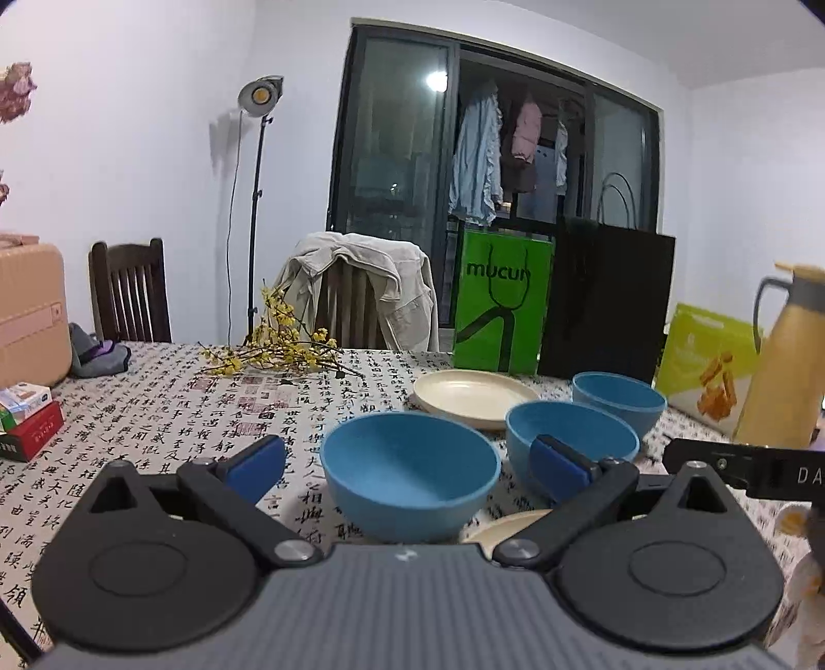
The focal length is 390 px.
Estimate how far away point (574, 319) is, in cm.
75.1
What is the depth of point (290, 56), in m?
1.701
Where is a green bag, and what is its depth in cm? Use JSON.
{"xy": [505, 273], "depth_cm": 75.0}
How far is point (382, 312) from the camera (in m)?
1.457
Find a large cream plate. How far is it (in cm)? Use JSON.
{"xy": [477, 399], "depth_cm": 64.2}
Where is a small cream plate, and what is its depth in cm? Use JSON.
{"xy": [505, 526], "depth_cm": 29.2}
